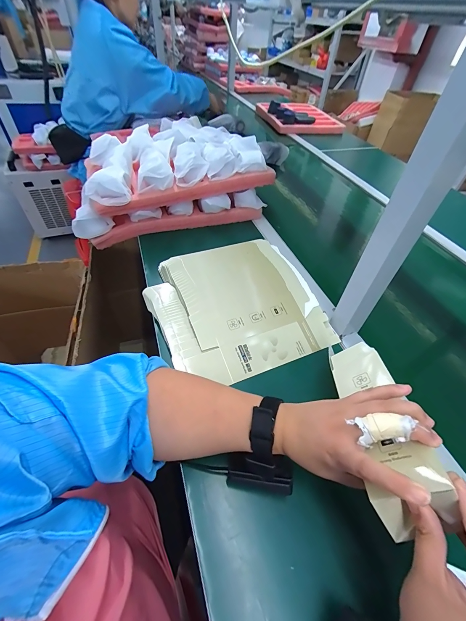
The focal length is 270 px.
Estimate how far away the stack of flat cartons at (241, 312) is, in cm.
49.7
